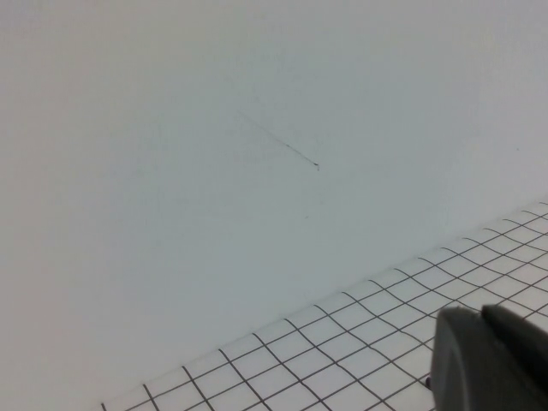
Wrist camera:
**Question:** i need the depth for the point at (20, 388)
(in m)
**Answer:** 0.498

**Question:** i need the depth for the point at (176, 127)
(in m)
**Answer:** 0.486

**Question:** i need the depth for the point at (345, 128)
(in m)
**Answer:** 0.594

**Question:** i need the depth for the point at (346, 109)
(in m)
**Answer:** 0.585

